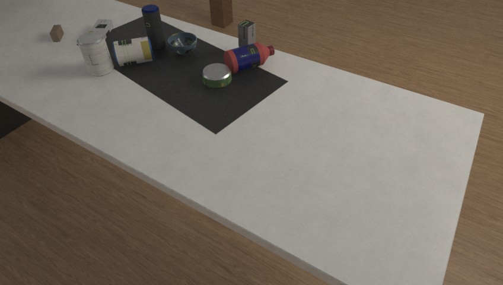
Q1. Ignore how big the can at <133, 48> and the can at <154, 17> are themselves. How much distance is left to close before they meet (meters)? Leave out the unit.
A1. 0.017

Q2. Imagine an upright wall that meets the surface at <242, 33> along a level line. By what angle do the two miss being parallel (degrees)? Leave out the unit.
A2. 0

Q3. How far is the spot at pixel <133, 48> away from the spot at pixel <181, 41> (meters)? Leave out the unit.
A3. 0.175

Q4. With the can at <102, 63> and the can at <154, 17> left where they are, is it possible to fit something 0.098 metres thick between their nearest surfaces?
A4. yes

